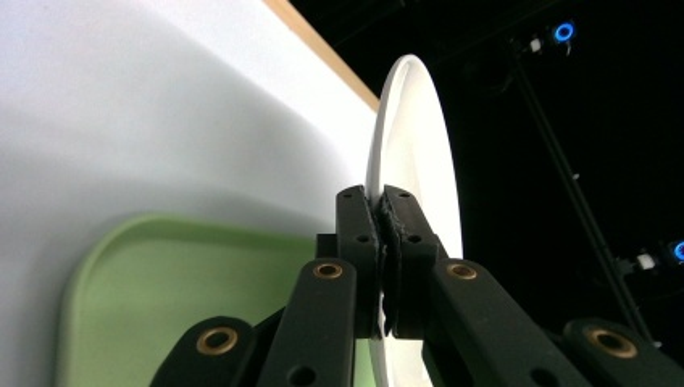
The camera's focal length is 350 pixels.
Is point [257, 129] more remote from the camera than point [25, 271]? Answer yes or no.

yes

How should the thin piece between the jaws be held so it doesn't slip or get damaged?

Firmly but gently by its rim

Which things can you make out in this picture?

Black gripper, white dish, green rounded item, pale surface, blue ring lights

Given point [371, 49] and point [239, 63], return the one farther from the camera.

point [371, 49]

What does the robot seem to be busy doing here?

Holding and moving a dish

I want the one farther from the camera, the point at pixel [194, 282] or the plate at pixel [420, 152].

the plate

